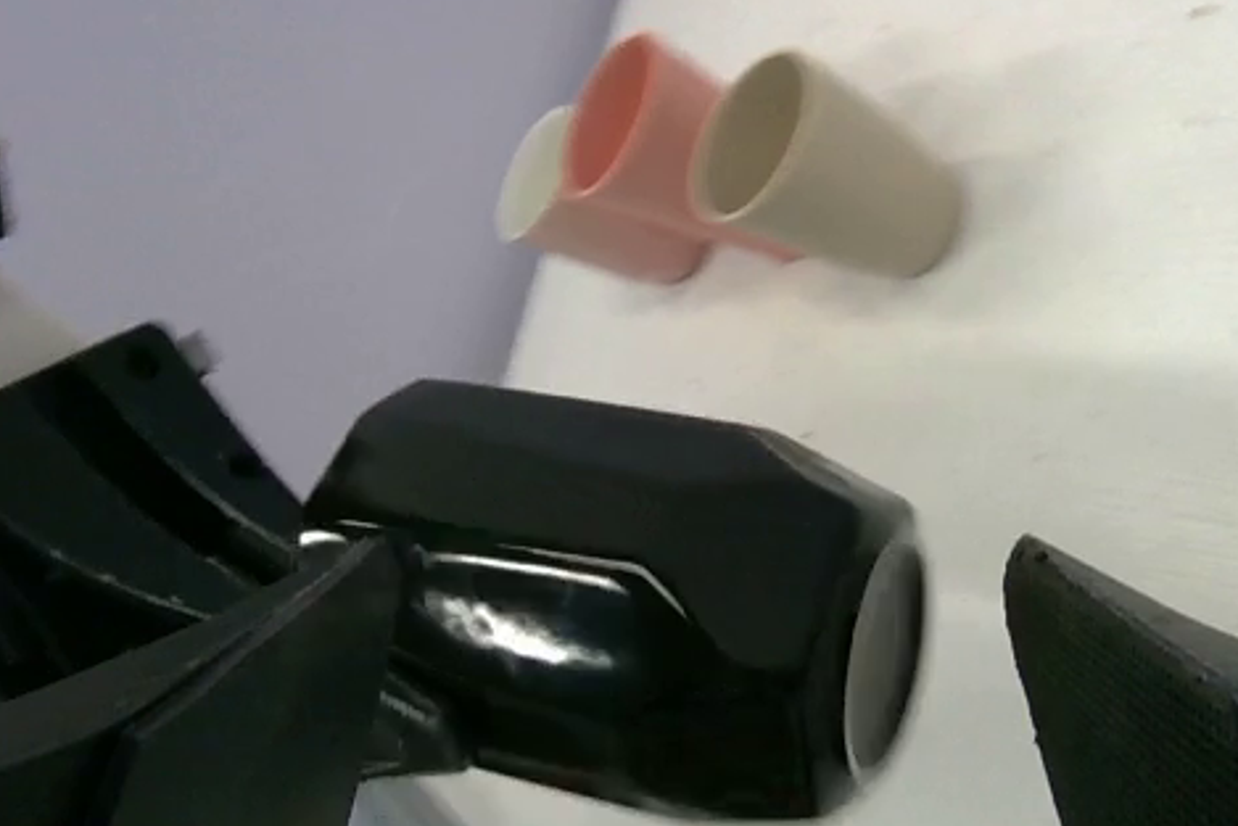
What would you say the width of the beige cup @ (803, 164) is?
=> About 6.7 cm, judging by the image.
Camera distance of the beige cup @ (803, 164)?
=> Depth: 40.6 cm.
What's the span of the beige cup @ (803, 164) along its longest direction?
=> Maybe 11.9 cm.
